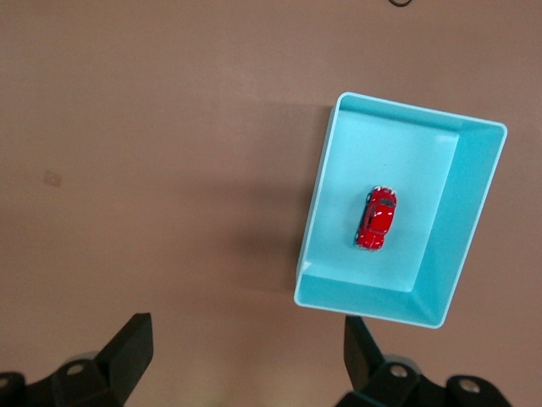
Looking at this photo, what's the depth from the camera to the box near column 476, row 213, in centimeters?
47.0 cm or so.
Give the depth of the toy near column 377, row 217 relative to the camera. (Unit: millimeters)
Looks like 533 mm.
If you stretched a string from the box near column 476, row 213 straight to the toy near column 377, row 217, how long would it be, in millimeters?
They're about 140 mm apart.
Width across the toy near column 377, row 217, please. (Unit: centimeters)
Approximately 4.8 cm.
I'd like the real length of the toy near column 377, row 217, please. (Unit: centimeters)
It's 10.8 cm long.
